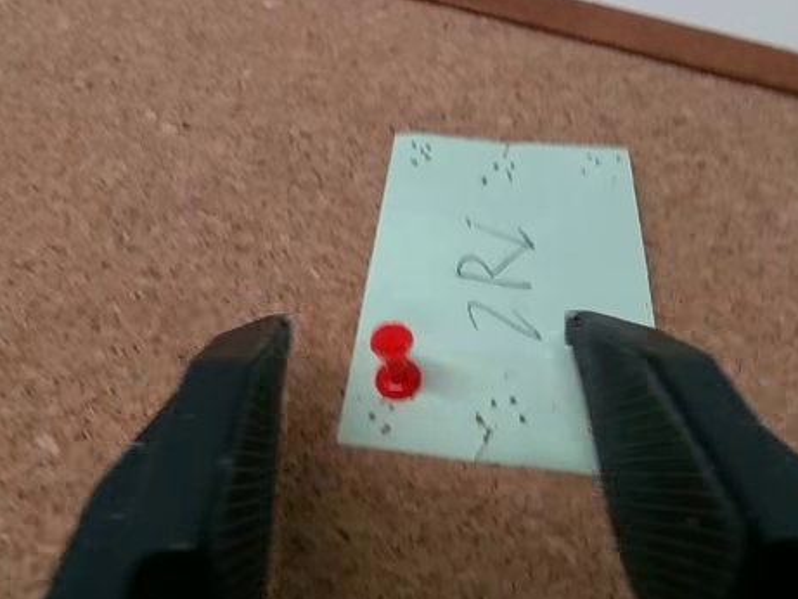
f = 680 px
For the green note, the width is 2.0 inches.
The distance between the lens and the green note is 4.8 inches.
